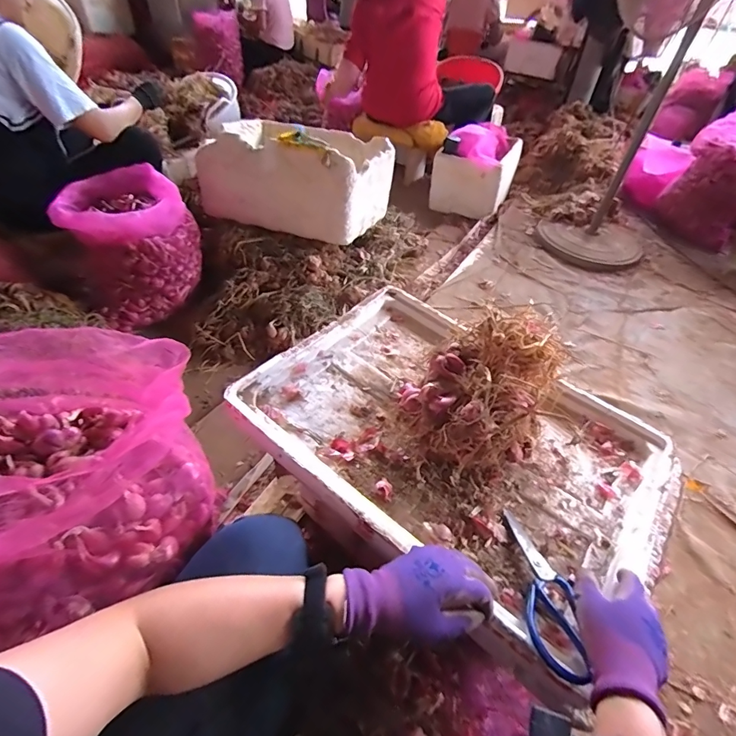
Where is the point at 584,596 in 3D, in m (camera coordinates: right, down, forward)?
(0.216, 0.228, 0.410)

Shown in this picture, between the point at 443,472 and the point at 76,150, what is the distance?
144.1 centimetres

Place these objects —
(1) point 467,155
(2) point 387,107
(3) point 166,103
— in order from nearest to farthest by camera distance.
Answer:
(3) point 166,103 < (1) point 467,155 < (2) point 387,107

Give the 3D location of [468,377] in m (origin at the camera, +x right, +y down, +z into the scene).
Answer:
(0.141, 0.013, 0.578)

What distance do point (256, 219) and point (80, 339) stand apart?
3.459ft

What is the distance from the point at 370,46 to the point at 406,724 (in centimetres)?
225.0

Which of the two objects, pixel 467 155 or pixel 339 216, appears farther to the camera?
pixel 467 155

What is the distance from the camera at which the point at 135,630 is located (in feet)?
1.11

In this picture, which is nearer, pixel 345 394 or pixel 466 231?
pixel 345 394

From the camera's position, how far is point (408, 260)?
5.112ft

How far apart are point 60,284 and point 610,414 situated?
1.52 metres

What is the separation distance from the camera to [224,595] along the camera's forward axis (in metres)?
0.38

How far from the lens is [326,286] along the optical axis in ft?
4.41

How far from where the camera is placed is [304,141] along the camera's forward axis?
121.7 cm

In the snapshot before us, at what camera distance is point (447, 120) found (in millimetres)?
2035

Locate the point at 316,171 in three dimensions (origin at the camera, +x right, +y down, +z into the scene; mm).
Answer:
(-156, -595, 1246)

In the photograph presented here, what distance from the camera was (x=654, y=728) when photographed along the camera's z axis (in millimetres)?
316

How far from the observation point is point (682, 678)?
0.72 m

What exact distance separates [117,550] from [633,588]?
0.56m

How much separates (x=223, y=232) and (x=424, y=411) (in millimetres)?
1065

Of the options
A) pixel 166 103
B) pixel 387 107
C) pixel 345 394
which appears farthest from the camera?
pixel 387 107

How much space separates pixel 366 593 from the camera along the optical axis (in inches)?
15.20
